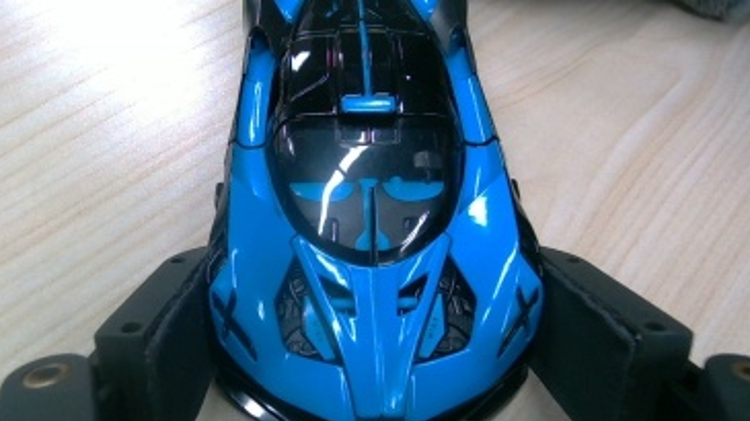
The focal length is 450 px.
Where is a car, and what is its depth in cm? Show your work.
Pixel: (372, 261)
Edges: (214, 226), (529, 226)
Span in pixels = 529 − 214 = 315 px
Physical span ≈ 5.9 cm
Depth = focal length × physical span / span in pixels = 450 × 5.9 / 315 = 8.4 cm
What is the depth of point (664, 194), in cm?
12.7
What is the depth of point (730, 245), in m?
0.12
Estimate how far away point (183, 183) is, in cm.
12.8
